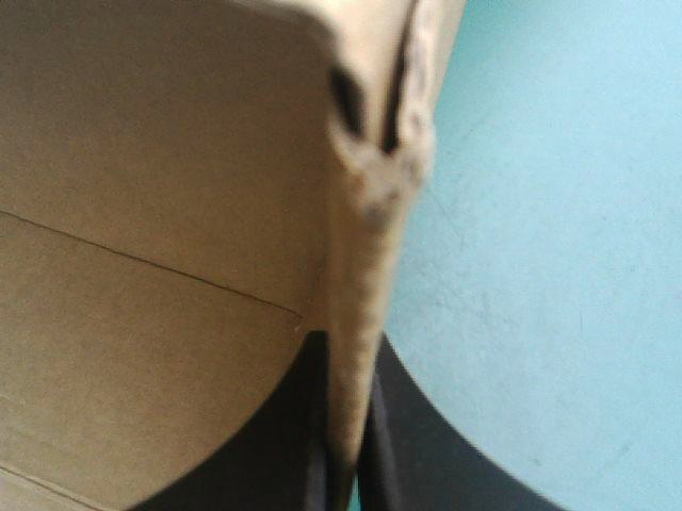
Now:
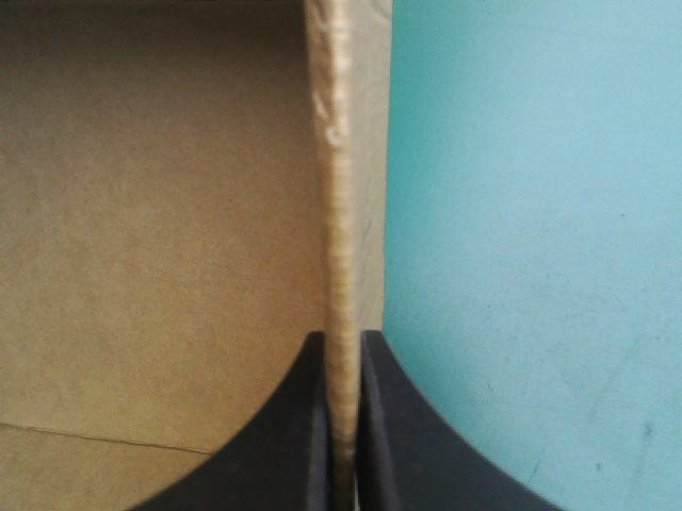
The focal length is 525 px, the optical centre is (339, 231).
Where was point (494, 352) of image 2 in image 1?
[591, 269]
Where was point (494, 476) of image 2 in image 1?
on the gripper
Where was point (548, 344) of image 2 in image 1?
[671, 277]
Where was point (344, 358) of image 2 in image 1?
moved
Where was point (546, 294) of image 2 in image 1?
[681, 211]
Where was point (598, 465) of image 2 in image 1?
out of view
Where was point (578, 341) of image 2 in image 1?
out of view
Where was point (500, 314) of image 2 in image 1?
[610, 220]
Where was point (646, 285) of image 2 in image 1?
out of view
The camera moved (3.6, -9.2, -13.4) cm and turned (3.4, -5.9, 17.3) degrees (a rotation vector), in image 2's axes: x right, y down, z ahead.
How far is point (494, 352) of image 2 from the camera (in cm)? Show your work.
In image 1: (591, 269)
Lens distortion: small
Corrected for the turn = (591, 269) rotated by (-3.4, 5.9, -17.3) degrees = (666, 213)
Shift in x = 666 - 494 = 172 px
Pixels from centre = 666 - 339 = 327 px
Depth = (focal length × move right - pixels from centre × move ahead) / shift = (525 × 3.6 - 327 × (-13.4)) / 172 = (1890 - (-4381.8)) / 172 = 6271.8 / 172 = 36.5 cm
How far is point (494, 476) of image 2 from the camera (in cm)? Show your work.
In image 1: it moves with the camera, so can't triangulate
Depth by eye ≈ 6.8 cm
